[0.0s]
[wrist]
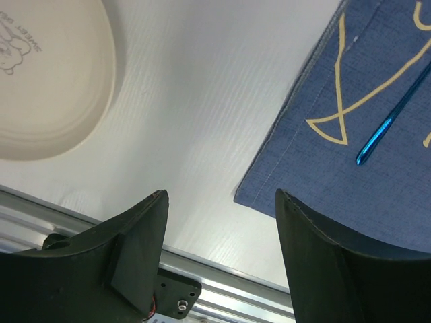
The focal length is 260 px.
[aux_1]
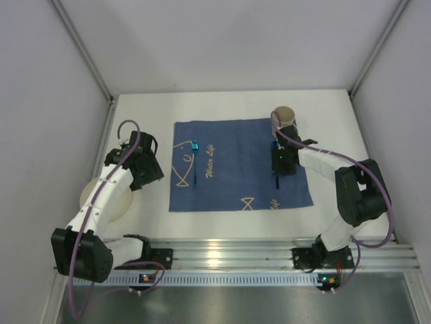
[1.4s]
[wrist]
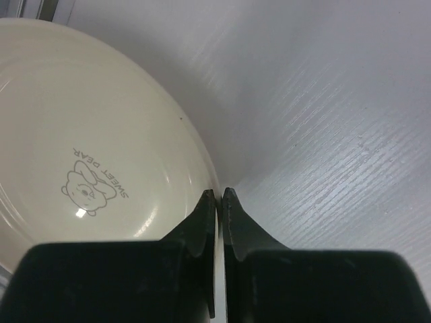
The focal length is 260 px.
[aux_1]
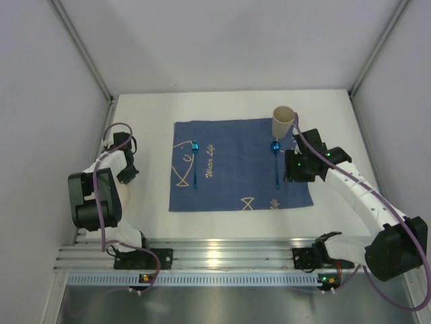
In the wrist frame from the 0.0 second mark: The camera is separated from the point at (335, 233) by 85 mm.
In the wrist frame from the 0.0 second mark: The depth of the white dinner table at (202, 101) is 242 mm.
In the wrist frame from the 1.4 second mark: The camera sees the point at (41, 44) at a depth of 139 mm.
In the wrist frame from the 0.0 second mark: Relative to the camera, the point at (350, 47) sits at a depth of 218 mm.
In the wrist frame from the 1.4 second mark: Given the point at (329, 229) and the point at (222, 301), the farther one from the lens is the point at (222, 301).
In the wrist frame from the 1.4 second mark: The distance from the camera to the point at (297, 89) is 125 mm.
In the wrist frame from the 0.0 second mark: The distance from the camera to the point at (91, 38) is 219 mm.
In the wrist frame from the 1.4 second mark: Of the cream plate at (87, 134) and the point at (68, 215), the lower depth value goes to the cream plate at (87, 134).
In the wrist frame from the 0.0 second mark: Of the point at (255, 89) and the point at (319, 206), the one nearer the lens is the point at (255, 89).
